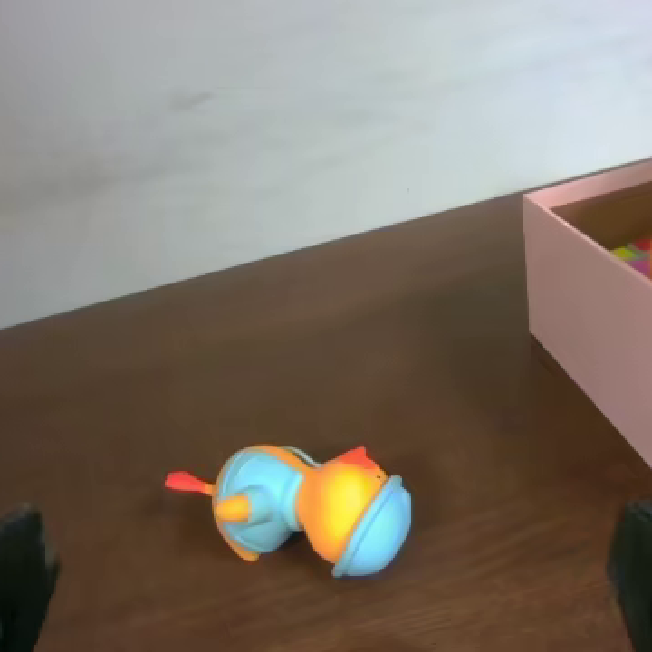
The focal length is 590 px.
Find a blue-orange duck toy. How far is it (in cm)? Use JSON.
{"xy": [281, 495], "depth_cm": 27.9}
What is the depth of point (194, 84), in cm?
53.6
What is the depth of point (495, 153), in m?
0.610
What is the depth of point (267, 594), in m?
0.286
